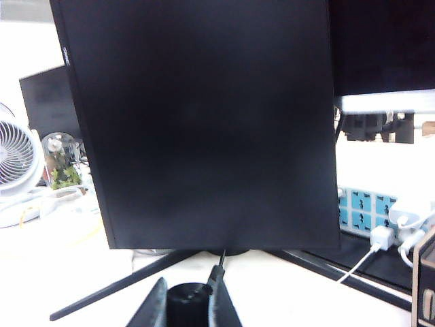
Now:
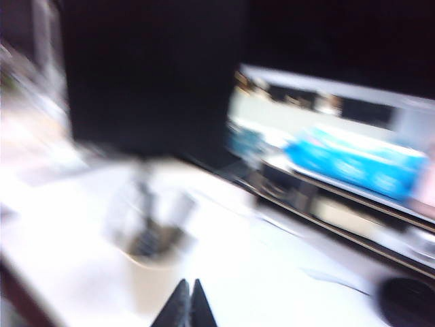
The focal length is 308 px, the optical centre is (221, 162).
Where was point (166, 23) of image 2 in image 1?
[211, 67]
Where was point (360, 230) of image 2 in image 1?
out of view
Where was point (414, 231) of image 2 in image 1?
out of view
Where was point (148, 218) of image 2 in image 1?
out of view
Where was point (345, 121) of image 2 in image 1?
out of view
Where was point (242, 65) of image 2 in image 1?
[339, 99]
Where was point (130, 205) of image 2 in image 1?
out of view
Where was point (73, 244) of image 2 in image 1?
out of view
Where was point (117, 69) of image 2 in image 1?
[157, 144]
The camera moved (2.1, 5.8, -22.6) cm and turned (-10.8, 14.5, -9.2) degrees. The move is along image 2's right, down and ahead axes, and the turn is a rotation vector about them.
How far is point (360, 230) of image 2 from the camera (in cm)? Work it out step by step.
Same point in image 1: out of view, so can't triangulate
Depth ~ 48.4 cm
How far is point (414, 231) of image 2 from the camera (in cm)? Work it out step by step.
Same point in image 1: out of view, so can't triangulate
Depth ~ 43.0 cm
